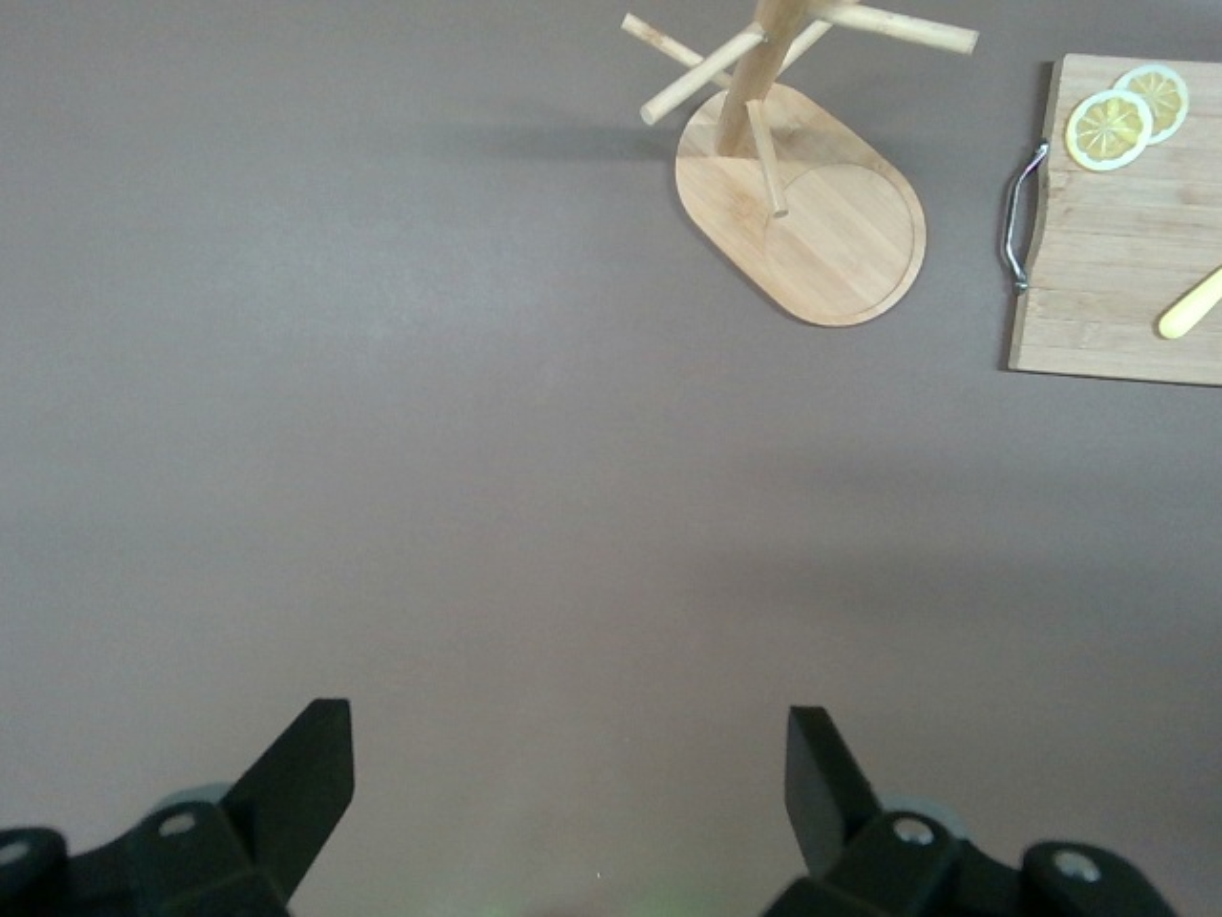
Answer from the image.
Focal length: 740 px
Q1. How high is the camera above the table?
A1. The camera is at 0.615 m.

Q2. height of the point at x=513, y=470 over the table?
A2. It's 0.000 m up.

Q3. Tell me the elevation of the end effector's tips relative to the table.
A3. The drop is 0.462 m.

